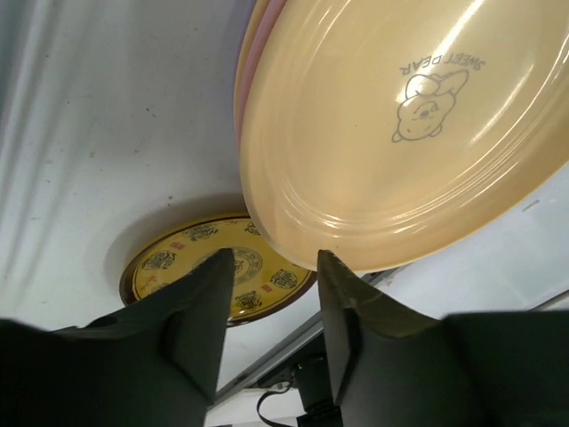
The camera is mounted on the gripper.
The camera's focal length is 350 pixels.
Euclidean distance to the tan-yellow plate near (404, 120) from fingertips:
90 mm
